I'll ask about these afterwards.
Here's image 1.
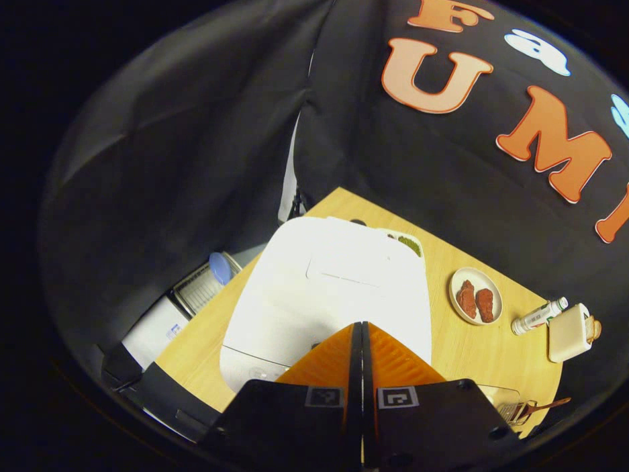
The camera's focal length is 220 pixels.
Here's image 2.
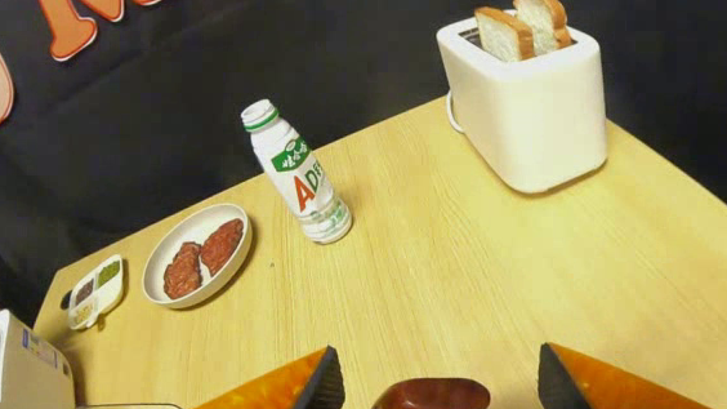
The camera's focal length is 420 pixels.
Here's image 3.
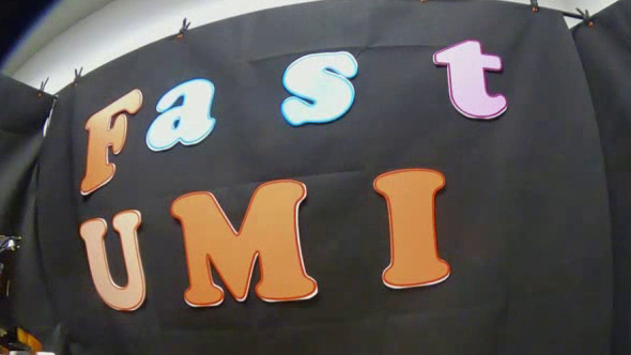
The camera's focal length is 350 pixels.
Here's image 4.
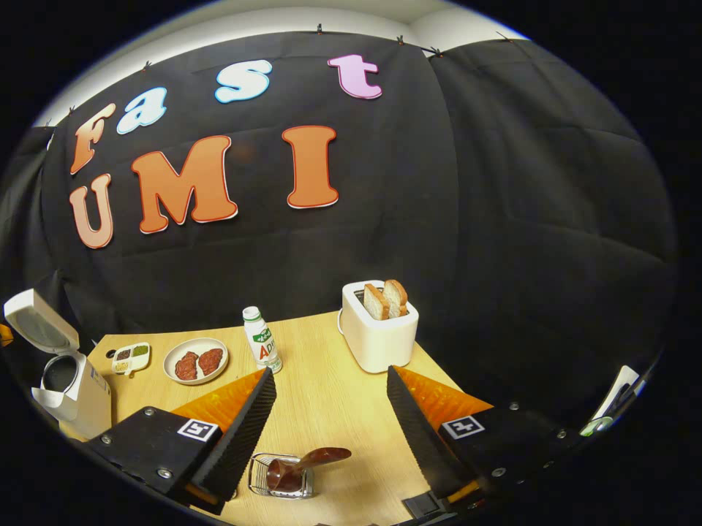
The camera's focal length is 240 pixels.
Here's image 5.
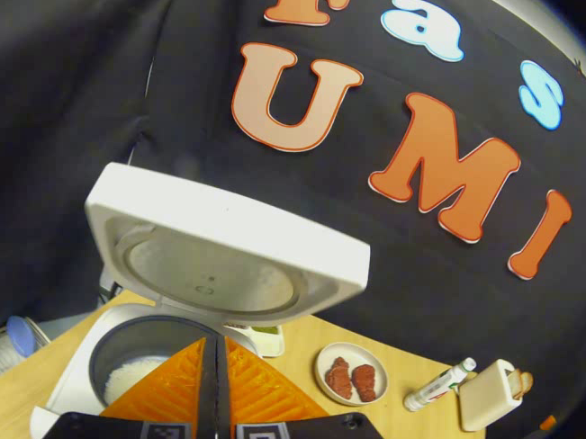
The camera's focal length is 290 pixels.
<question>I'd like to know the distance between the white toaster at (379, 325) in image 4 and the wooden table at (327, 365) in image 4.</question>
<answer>About 20.3 cm.</answer>
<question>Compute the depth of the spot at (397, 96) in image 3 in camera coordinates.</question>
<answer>About 84.1 cm.</answer>
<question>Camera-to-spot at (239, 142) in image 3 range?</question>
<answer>About 86.6 cm.</answer>
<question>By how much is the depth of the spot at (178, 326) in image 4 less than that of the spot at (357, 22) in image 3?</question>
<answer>20.1 cm.</answer>
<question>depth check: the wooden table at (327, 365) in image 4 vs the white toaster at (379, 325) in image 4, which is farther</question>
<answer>The wooden table.</answer>
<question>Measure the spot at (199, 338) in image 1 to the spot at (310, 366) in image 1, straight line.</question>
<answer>About 37.7 cm.</answer>
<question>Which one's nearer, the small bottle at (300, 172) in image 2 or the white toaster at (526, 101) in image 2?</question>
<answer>The white toaster.</answer>
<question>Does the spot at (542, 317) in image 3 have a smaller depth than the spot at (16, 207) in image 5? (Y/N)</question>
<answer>N.</answer>
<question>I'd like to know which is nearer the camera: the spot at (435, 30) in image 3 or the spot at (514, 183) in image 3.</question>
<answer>The spot at (514, 183) in image 3.</answer>
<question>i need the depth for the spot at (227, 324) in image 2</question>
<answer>About 44.6 cm.</answer>
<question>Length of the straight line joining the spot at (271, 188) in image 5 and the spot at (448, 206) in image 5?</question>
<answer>About 48.6 cm.</answer>
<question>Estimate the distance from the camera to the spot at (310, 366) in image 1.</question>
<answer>About 9.1 cm.</answer>
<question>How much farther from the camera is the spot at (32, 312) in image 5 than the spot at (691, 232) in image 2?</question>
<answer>42.4 cm.</answer>
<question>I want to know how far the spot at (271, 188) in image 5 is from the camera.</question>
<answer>About 79.0 cm.</answer>
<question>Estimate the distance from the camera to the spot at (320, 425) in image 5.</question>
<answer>About 6.7 cm.</answer>
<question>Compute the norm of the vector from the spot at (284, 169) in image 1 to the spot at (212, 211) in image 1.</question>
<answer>About 44.8 cm.</answer>
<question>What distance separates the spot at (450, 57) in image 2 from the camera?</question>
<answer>About 41.4 cm.</answer>
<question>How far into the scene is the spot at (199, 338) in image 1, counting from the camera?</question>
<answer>About 34.2 cm.</answer>
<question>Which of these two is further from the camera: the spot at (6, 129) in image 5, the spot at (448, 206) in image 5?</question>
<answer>The spot at (448, 206) in image 5.</answer>
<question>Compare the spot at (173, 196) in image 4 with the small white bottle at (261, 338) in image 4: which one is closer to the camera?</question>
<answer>The small white bottle at (261, 338) in image 4.</answer>
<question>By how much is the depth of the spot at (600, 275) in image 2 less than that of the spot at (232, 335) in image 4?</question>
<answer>33.1 cm.</answer>
